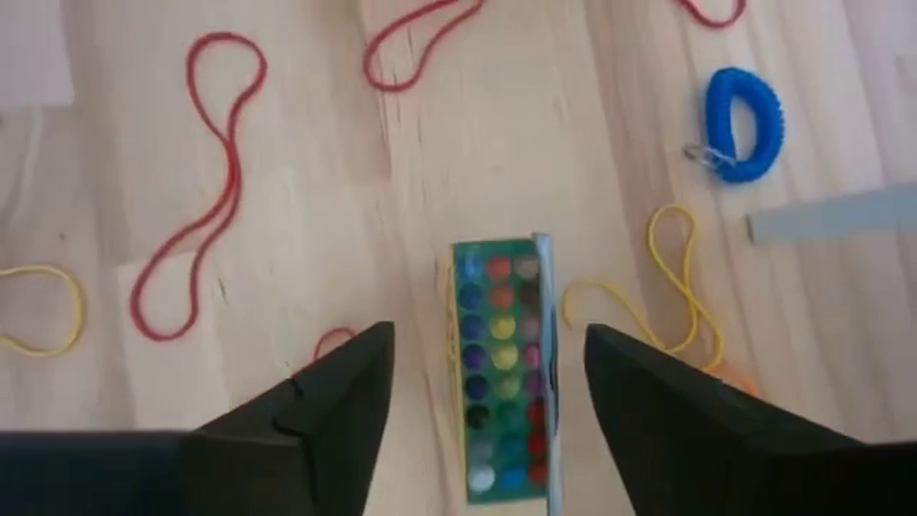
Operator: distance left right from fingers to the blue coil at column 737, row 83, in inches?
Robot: 5.2 inches to the right
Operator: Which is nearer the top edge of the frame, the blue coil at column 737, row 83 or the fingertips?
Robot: the blue coil at column 737, row 83
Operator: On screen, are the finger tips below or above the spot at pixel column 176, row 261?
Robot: below
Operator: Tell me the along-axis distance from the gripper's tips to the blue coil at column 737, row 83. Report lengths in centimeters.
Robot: 15.3 centimeters
